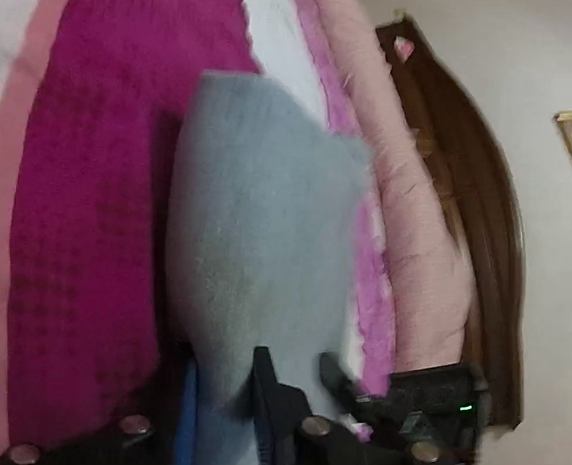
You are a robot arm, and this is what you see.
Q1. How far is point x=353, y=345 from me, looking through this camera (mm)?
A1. 474 mm from the camera.

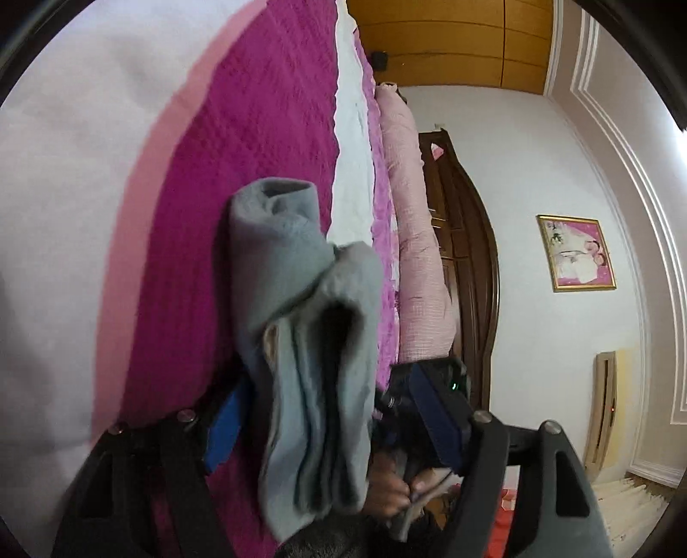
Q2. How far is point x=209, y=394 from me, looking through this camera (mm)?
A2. 93 mm from the camera.

